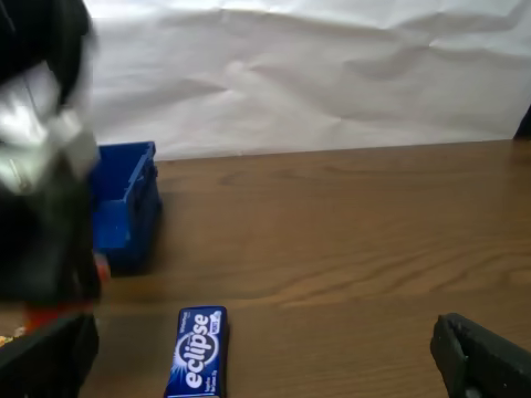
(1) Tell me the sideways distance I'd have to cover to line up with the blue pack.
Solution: 0.050 m left
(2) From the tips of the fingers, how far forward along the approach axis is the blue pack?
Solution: 0.086 m
